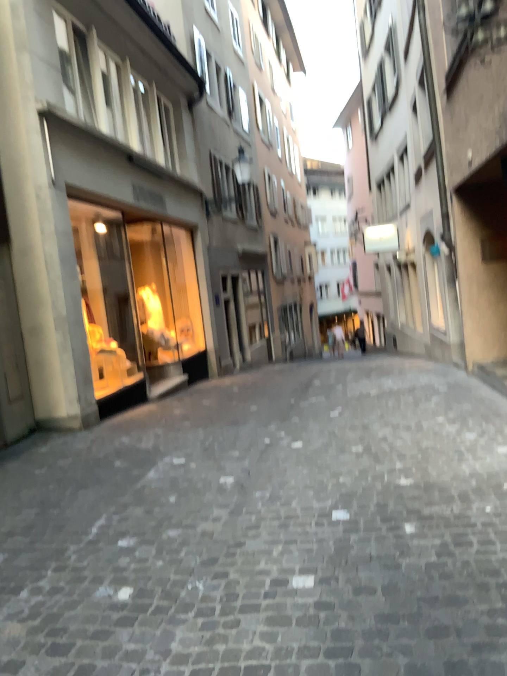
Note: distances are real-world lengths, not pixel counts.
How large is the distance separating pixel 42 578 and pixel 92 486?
1.34 metres

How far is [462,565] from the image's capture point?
2492 mm

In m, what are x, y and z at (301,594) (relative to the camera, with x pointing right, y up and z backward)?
(0.21, -1.14, -2.44)

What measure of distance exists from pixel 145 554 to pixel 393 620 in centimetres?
139

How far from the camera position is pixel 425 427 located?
479 cm

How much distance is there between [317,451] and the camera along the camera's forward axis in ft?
15.0

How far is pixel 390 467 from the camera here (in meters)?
3.92

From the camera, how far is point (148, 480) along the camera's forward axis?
420cm

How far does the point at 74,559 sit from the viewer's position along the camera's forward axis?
300cm

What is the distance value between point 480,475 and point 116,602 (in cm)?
230

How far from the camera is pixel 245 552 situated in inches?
115

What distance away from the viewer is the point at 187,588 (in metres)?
2.62

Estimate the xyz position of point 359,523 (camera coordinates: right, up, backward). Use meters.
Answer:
(0.58, -1.04, -3.07)

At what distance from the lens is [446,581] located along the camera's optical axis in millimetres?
2385

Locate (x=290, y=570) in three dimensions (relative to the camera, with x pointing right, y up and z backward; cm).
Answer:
(18, -113, -266)
